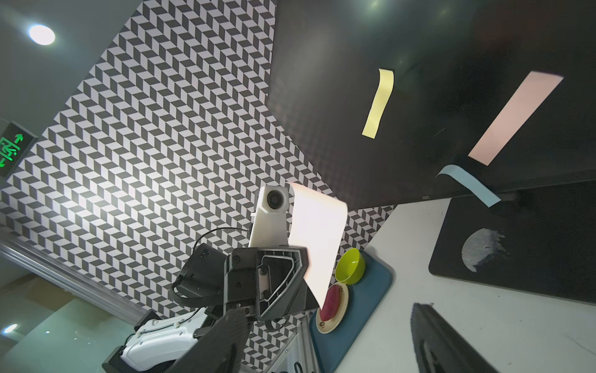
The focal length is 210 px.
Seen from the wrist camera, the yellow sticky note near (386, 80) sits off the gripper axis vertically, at 90 millimetres up.
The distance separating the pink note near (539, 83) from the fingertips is 212 millimetres.
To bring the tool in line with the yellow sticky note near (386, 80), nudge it right.
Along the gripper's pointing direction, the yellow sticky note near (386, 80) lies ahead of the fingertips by 199 millimetres.
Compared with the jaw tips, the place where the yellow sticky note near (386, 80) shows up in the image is higher.
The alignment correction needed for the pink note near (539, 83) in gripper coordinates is 161 millimetres right and 88 millimetres up.
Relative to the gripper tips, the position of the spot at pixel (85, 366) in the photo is lower.
